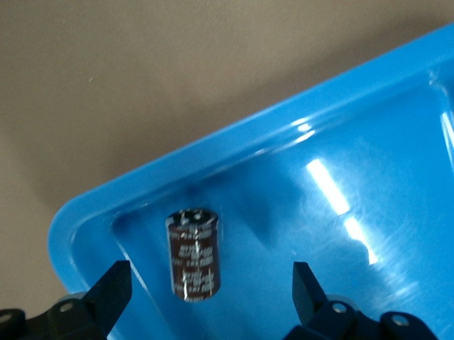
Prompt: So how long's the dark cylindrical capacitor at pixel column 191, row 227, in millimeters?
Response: 51

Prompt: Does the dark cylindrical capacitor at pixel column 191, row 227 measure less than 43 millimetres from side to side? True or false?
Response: true

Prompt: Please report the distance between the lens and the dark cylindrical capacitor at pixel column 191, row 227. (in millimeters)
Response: 145

